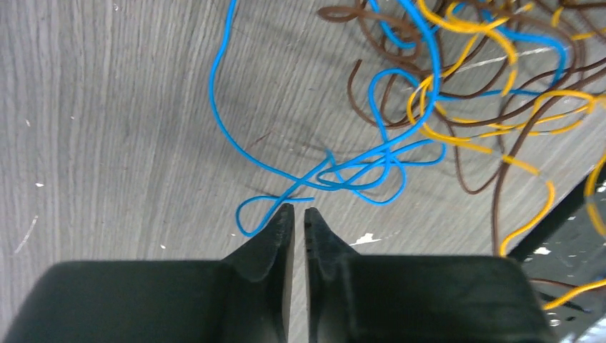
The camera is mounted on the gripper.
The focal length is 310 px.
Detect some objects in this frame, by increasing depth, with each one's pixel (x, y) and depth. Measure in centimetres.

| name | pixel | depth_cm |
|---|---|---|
| yellow wire | [488, 29] | 13.1 |
| yellow wire | [502, 40] | 13.6 |
| yellow wire | [555, 18] | 13.6 |
| yellow wire | [590, 98] | 15.4 |
| blue wire | [329, 175] | 17.2 |
| yellow wire | [598, 224] | 19.9 |

